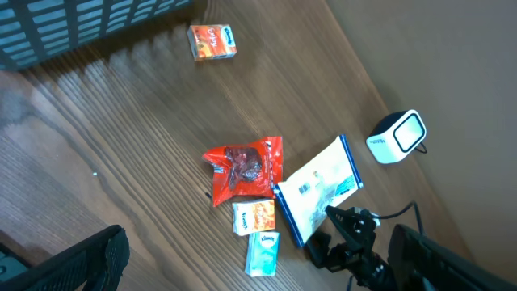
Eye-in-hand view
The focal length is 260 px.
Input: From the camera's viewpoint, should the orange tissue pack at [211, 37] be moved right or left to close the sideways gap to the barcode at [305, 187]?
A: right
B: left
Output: A
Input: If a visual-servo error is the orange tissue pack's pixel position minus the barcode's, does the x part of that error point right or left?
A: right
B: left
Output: B
